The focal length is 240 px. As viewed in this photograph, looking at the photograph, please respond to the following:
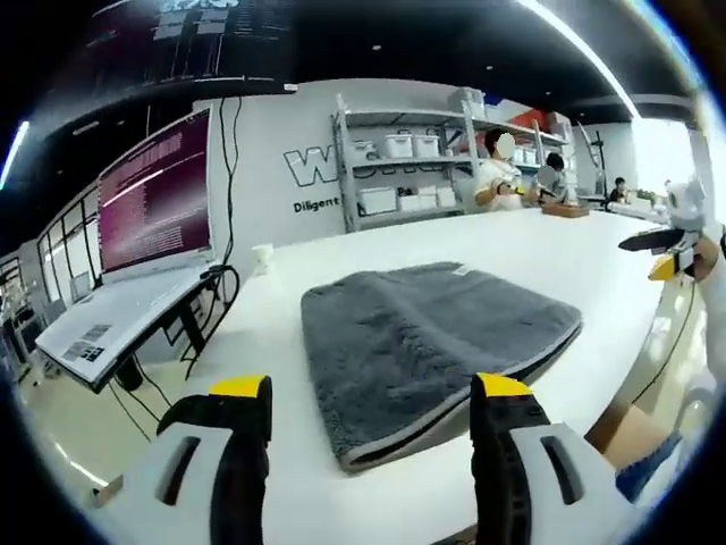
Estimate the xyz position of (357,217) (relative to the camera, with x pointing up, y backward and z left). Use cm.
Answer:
(53.5, -229.4, 9.8)

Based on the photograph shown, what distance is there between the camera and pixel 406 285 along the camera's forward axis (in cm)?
41.6

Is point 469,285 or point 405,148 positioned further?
point 405,148

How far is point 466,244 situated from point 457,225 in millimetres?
383

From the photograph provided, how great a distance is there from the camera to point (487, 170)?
1.559 meters

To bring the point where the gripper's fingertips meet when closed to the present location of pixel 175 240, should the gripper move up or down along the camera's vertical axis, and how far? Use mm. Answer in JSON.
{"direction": "up", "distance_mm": 98}

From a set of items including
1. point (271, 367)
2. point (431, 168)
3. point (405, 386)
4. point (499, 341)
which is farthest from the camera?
point (431, 168)

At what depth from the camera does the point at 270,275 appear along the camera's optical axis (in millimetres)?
682

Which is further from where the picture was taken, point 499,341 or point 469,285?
point 469,285

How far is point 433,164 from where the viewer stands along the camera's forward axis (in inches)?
115.99

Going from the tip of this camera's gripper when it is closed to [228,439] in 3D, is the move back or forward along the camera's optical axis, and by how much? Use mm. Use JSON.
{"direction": "back", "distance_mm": 66}

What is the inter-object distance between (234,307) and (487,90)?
14.969ft

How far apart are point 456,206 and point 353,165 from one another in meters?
1.317

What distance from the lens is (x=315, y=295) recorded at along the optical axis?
42.4cm

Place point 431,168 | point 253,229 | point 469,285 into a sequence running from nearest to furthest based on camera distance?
point 469,285
point 253,229
point 431,168

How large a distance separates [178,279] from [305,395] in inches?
8.35

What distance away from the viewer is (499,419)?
0.064 metres

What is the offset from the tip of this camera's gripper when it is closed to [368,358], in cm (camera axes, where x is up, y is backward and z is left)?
(-4.1, -12.2, -0.3)

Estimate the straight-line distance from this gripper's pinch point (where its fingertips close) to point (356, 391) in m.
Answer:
0.099

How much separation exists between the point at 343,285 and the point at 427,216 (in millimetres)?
2783

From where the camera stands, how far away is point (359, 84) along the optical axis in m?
2.401

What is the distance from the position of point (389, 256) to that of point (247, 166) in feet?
7.970

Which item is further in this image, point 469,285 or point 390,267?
point 390,267

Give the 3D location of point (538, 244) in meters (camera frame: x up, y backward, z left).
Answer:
(0.085, -0.593, -0.516)

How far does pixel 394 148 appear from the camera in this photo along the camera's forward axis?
2126 mm

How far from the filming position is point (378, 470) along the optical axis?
13.4 centimetres

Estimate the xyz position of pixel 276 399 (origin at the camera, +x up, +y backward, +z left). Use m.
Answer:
(-0.134, -0.217, 0.097)
